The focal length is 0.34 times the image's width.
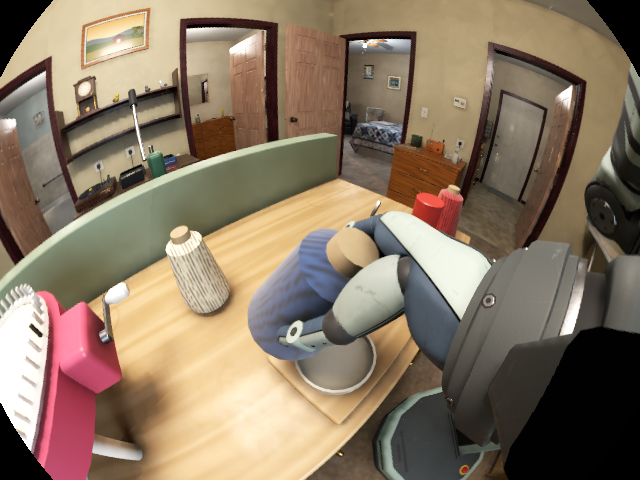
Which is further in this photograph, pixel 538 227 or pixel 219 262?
pixel 538 227

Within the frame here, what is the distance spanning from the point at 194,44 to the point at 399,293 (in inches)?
213.51

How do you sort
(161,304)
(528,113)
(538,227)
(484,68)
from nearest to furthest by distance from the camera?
(161,304) < (484,68) < (538,227) < (528,113)

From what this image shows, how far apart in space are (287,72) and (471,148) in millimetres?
2008

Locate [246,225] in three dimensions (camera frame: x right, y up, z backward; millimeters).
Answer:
(-168, 33, -476)

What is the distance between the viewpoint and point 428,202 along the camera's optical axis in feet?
0.735

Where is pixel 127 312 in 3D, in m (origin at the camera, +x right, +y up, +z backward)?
(-0.342, -0.129, -0.261)

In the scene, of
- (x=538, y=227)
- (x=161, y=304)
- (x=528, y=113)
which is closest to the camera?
(x=161, y=304)

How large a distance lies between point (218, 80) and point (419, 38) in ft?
13.561

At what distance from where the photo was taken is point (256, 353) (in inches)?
9.73

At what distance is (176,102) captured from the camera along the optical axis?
1236mm

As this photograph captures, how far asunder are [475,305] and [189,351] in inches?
12.71

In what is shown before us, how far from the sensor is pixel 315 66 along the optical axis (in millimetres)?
1880

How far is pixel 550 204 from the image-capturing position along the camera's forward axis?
1.215 m

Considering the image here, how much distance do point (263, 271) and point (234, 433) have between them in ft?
0.860

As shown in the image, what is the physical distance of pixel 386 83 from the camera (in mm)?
4863

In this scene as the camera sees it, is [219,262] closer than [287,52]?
Yes

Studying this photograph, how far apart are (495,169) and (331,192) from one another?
466.3 cm

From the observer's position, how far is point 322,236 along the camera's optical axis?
123mm

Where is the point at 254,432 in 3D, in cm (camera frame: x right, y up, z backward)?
(-7.2, -21.3, -16.4)

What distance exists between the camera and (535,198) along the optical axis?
1.634 meters

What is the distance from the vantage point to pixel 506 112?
2.541 m

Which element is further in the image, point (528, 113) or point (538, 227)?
point (528, 113)
